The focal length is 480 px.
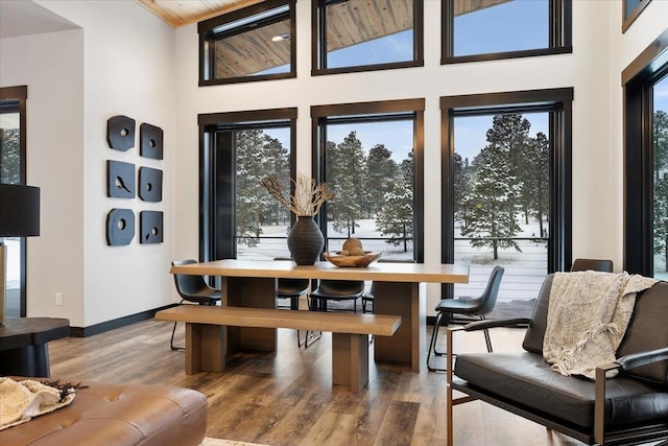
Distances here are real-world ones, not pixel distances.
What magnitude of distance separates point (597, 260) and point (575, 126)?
4.56 ft

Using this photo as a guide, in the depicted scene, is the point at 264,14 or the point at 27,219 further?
the point at 264,14

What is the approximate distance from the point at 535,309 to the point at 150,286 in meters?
4.50

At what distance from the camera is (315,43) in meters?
5.74

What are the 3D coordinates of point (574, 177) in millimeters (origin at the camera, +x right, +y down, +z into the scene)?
(2474, -472, 4980)

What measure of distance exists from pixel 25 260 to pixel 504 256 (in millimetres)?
5015

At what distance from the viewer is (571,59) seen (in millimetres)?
4961

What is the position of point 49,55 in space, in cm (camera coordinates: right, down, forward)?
(-286, -168, 487)

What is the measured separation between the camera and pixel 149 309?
5.73 metres

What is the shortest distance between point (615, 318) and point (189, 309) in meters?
2.85

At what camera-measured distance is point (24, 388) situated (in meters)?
1.75

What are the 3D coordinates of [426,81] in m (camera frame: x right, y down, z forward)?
(1.02, -1.56, 5.37)

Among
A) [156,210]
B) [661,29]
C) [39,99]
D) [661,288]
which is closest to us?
[661,288]

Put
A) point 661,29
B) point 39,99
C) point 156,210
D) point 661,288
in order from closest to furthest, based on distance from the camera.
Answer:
1. point 661,288
2. point 661,29
3. point 39,99
4. point 156,210

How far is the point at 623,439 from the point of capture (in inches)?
69.2

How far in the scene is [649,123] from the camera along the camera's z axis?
415 cm

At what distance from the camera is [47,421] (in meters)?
1.62

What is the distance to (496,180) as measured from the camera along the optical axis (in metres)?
5.28

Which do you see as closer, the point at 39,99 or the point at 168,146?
the point at 39,99

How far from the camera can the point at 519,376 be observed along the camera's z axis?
6.73ft

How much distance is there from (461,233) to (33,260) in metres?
4.50

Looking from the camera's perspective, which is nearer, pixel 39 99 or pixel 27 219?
pixel 27 219

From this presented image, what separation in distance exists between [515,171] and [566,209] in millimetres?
647
